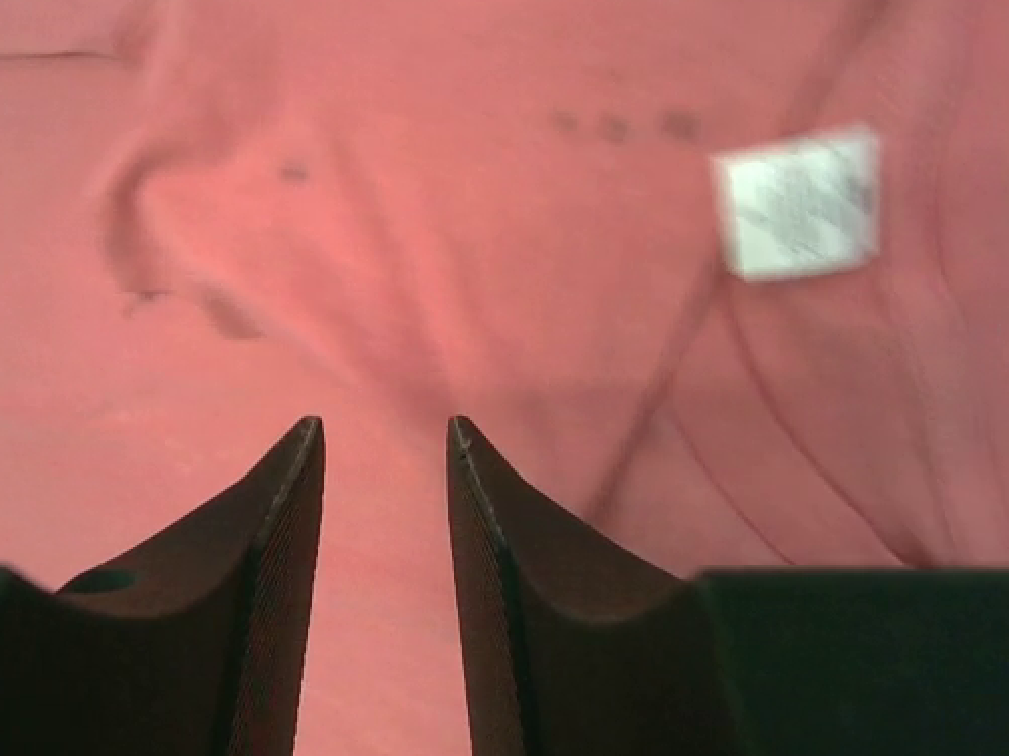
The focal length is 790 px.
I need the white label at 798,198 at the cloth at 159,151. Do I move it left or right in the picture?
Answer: Left.
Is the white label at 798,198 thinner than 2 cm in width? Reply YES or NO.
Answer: NO.
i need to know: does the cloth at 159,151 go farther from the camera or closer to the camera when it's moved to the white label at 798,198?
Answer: Closer.
